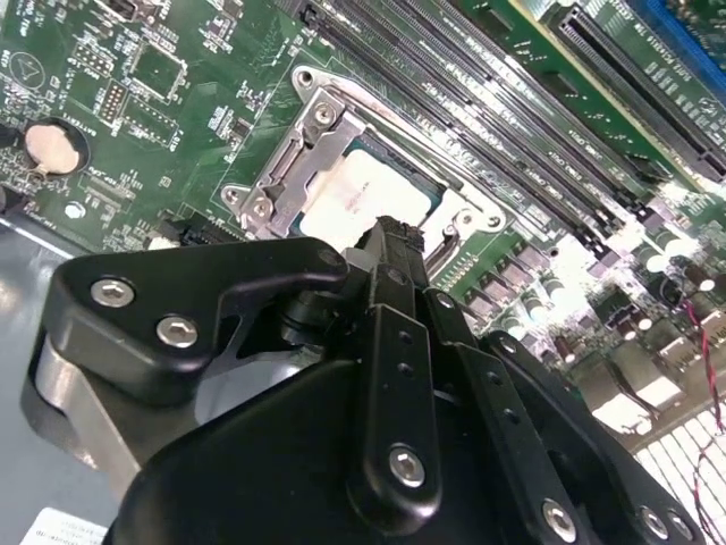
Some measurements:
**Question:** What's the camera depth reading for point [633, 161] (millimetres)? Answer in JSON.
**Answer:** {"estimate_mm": 164}

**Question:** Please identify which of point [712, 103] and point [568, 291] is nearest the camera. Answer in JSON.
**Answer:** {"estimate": "point [712, 103]"}

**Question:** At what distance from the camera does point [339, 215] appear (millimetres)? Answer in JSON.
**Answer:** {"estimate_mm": 181}

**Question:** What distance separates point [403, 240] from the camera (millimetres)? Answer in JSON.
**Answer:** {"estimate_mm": 148}

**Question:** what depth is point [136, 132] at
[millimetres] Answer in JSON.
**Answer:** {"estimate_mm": 174}

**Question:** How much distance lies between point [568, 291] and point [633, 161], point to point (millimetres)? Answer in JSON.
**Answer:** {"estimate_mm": 61}

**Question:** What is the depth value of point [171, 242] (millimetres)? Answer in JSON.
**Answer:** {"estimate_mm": 182}

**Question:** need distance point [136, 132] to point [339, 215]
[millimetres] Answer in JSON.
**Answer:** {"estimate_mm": 85}

